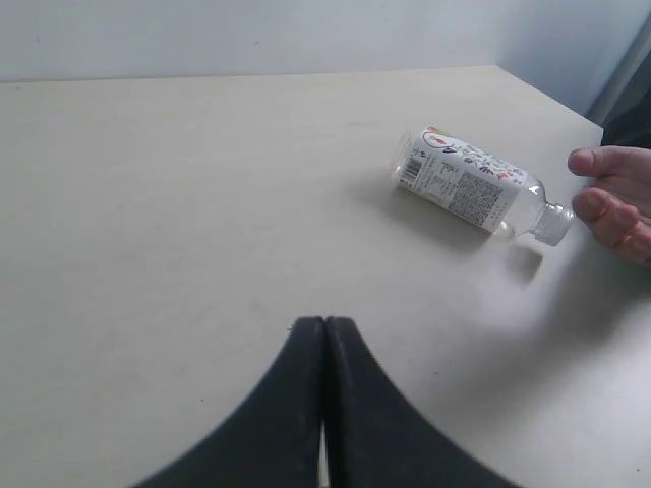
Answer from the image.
Say whether point (300,202) is located less than 110 centimetres from the camera that shot this. -> Yes.
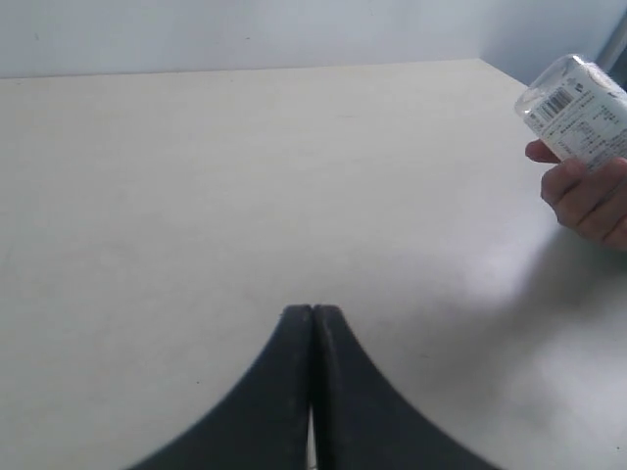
Say whether point (51,394) is located less than 17 centimetres from the camera that shot this. -> No.
